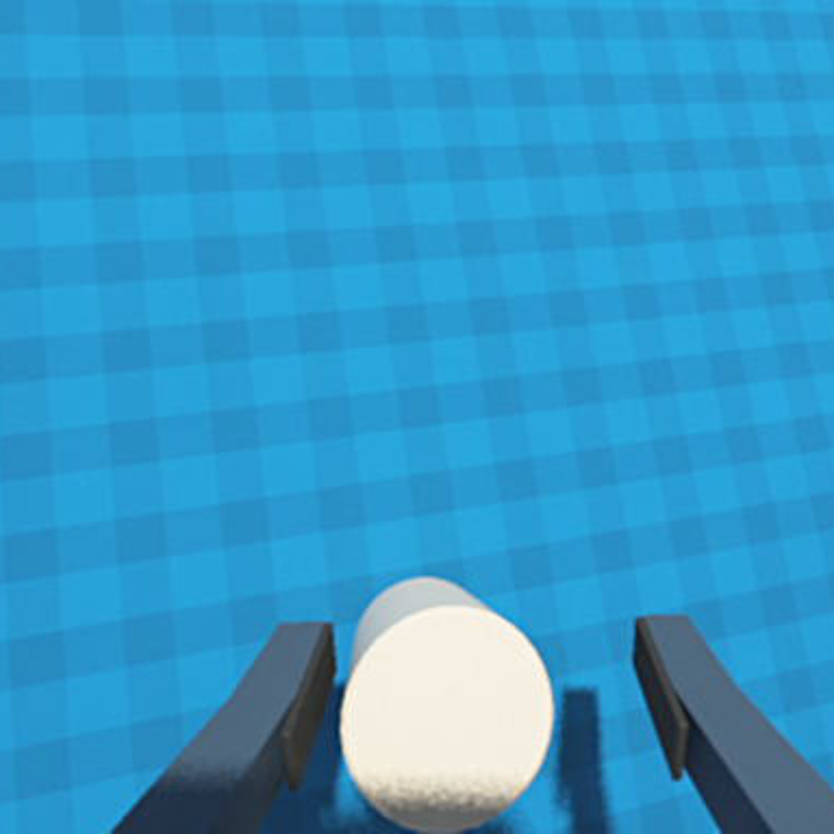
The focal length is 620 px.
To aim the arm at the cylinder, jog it 0.008 m left and 0.004 m down.
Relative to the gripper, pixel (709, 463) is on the right.
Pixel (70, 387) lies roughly 0.133 m from the fingertips.
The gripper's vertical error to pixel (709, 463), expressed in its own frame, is 0.006 m up.
